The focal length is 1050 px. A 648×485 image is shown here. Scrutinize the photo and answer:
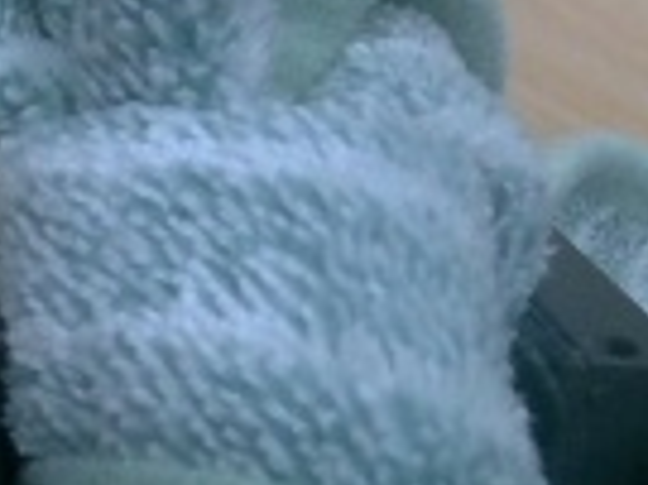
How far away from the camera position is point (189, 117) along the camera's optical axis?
75mm

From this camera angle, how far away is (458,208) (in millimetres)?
79

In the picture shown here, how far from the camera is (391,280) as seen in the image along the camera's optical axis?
73 mm

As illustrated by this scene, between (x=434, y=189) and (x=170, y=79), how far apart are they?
0.021 m

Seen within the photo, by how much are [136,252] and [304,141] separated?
0.015 m

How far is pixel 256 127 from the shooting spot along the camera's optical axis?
0.076 m

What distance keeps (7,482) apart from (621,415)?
0.146 ft

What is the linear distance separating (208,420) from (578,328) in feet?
0.101

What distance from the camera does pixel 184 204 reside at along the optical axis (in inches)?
2.84

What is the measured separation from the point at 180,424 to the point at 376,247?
1.8cm

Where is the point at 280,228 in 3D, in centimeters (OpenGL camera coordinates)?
(-0.3, 0.1, -7.2)

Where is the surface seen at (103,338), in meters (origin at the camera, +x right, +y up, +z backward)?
(-0.015, -0.007, -0.070)

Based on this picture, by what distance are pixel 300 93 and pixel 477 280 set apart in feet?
0.062

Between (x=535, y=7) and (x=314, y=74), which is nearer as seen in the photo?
(x=314, y=74)

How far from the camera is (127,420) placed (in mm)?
69

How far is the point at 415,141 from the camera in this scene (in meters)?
0.080

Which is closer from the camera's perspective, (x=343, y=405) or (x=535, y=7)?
(x=343, y=405)

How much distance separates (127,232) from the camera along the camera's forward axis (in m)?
0.072

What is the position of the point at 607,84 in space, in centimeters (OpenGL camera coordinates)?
(5.1, 3.0, -20.5)

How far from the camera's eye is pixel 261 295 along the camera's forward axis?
7.1cm
